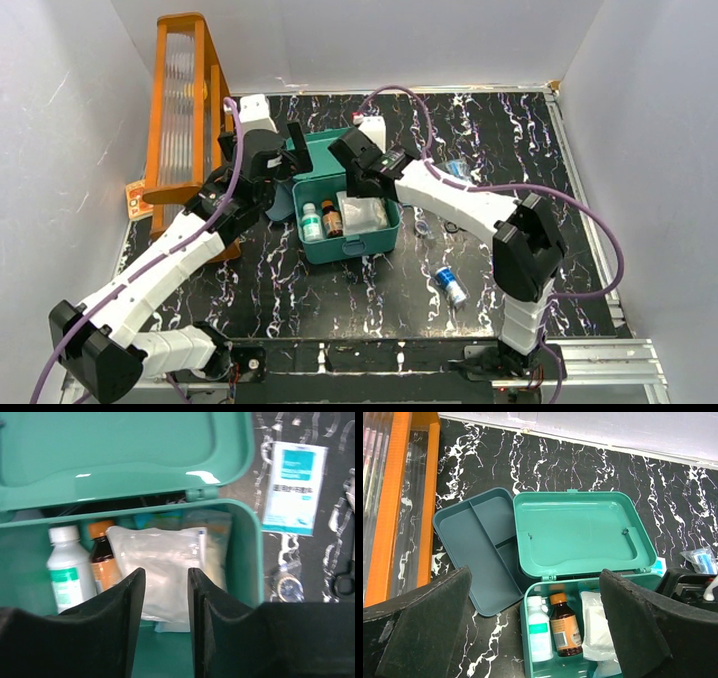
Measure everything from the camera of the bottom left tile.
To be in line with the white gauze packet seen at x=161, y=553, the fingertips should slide 0.7 centimeters to the left.
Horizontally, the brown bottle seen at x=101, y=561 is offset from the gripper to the left.
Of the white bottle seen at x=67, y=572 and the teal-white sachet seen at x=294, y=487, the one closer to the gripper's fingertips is the white bottle.
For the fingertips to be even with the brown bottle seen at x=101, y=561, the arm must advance 5.3 centimeters.
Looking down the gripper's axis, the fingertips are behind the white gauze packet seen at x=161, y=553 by 4.5 centimeters.
